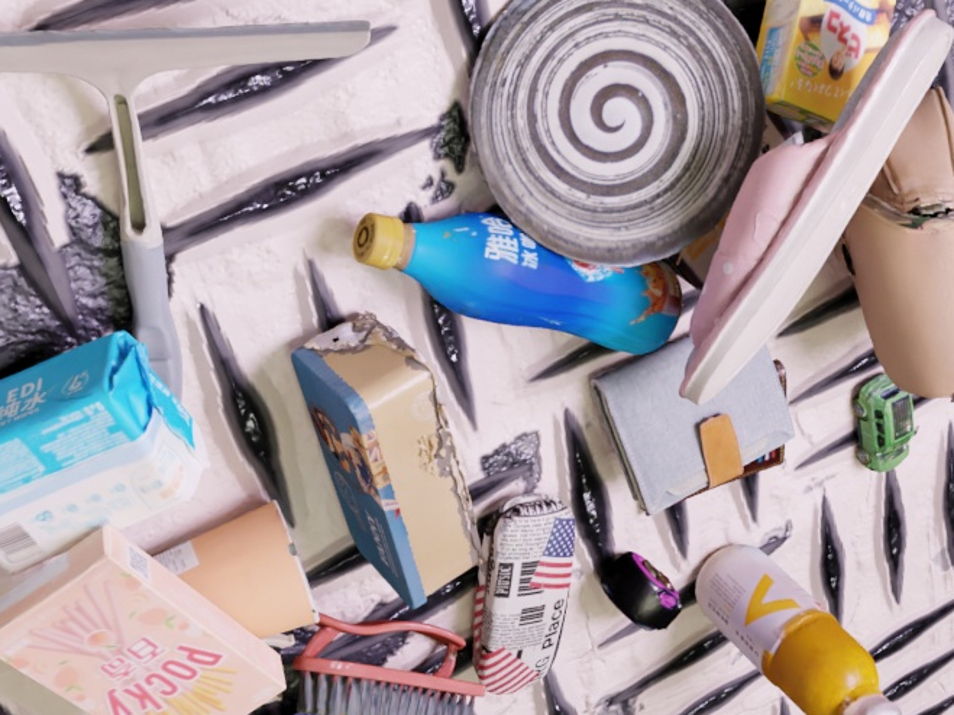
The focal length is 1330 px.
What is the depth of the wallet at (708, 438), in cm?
97.8
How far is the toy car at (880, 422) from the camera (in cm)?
105.5
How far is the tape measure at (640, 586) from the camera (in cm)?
98.0
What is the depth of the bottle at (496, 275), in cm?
80.3
